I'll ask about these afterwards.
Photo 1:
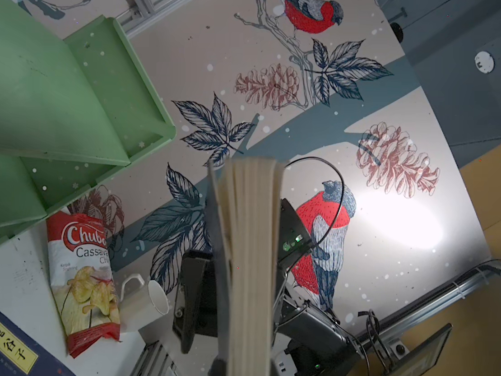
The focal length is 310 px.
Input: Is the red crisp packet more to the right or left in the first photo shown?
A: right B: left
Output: B: left
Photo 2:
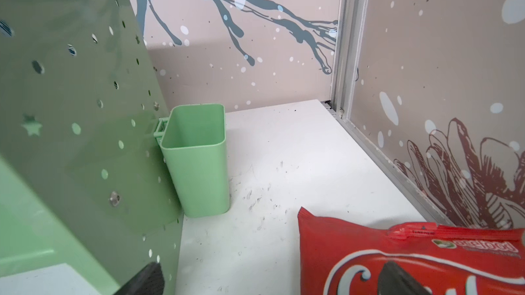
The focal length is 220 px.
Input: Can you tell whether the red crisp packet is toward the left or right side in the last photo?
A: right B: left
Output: A: right
